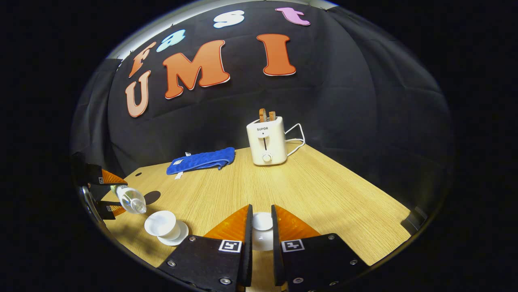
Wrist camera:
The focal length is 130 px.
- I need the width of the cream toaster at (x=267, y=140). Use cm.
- 12.0 centimeters
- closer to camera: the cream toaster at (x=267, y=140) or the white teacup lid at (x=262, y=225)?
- The white teacup lid
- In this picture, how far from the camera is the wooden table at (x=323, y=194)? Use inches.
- 9.5 inches
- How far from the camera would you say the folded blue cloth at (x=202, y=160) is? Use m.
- 0.539 meters
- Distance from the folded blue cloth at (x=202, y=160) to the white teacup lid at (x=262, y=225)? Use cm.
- 50.0 centimeters
